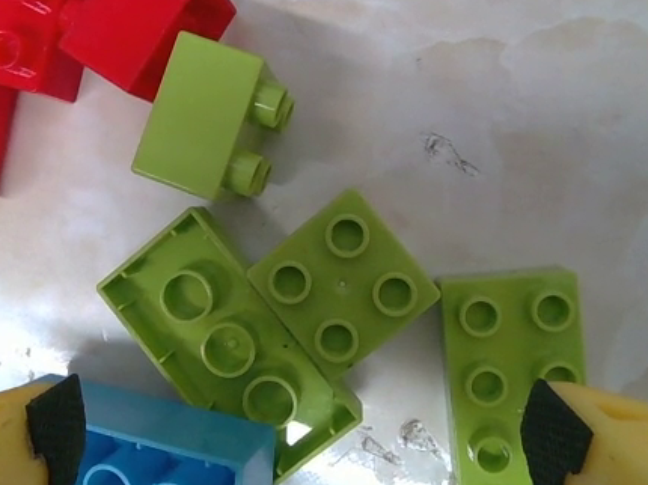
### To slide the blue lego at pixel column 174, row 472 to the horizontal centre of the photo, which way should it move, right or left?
right

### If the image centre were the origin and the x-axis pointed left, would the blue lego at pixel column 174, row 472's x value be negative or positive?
positive

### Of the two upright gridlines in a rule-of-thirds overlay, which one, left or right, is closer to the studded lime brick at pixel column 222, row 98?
left

